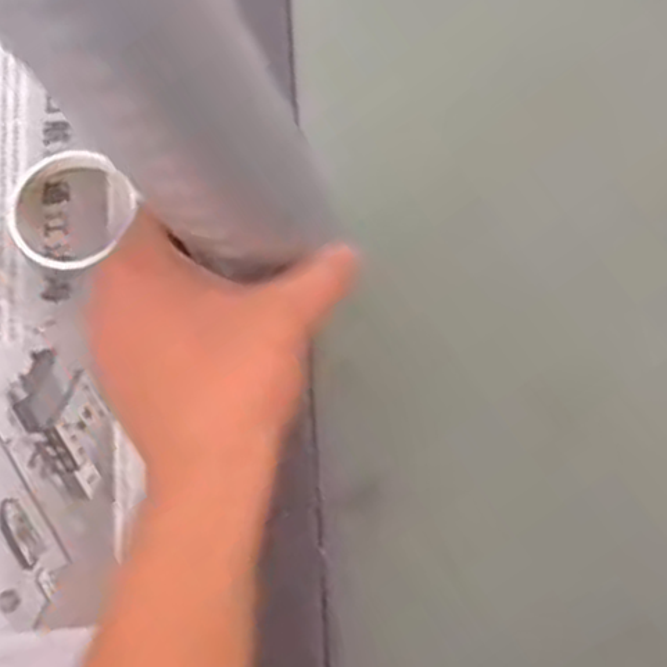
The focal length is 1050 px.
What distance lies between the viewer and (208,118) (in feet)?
1.103

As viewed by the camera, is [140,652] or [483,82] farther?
[483,82]

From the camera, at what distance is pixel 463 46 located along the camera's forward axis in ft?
2.016

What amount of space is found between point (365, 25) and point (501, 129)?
0.102 m

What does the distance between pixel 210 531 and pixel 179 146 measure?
137 mm

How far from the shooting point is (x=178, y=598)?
364 mm

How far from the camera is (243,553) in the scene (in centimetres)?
38.5

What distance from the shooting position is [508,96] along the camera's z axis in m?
0.613

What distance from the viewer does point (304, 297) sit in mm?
416

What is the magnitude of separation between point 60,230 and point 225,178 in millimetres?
191

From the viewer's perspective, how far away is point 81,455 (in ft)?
1.617

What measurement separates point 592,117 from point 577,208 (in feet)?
0.172

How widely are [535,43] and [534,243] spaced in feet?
0.377

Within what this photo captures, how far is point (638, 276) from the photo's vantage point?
0.599 metres

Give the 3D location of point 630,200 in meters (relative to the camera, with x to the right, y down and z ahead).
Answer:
(0.164, -0.075, 0.596)

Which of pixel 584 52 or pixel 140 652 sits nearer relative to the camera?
pixel 140 652

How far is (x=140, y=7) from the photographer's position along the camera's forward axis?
281 millimetres

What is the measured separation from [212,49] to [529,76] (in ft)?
1.075

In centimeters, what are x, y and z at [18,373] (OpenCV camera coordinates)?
(-15.2, 1.9, 50.1)

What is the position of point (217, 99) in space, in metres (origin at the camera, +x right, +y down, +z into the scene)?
(-0.038, -0.077, 0.336)
